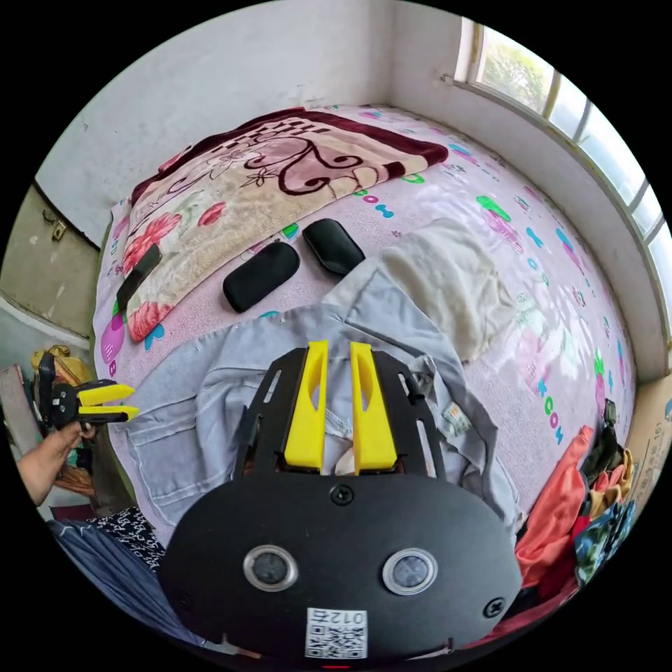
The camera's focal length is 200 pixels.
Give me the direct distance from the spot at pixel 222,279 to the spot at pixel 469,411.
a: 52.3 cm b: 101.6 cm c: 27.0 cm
a
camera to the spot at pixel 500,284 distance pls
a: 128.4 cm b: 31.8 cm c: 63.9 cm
b
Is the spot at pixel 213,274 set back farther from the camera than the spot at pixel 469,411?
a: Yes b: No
a
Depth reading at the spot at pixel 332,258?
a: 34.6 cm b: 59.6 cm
a
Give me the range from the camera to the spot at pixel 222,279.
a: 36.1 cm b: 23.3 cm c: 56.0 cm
a
